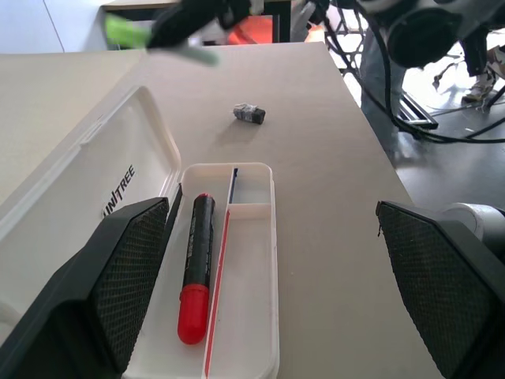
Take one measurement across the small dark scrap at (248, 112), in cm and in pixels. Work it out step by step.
Real span ≈ 4.1 cm
Endpoints: (233, 109), (264, 116)
Span in pixels = √((264 − 233)² + (116 − 109)²) = 32 px
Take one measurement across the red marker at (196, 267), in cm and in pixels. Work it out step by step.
Real span ≈ 1.5 cm
Endpoints: (185, 267), (209, 269)
Span in pixels = √((209 − 185)² + (269 − 267)²) = 24 px
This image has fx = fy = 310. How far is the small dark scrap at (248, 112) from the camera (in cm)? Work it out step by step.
Distance = focal length × real span / span in pixels = 310 × 4.1 / 32 = 39.7 cm
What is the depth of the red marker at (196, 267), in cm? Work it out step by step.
Distance = focal length × real span / span in pixels = 310 × 1.5 / 24 = 19.4 cm
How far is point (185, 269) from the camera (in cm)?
20.3
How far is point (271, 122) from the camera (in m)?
0.380
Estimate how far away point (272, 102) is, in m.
0.426
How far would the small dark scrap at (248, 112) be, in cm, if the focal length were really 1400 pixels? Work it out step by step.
Distance = focal length × real span / span in pixels = 1400 × 4.1 / 32 = 179.4 cm
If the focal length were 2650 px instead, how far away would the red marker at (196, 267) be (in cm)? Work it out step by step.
Distance = focal length × real span / span in pixels = 2650 × 1.5 / 24 = 165.6 cm
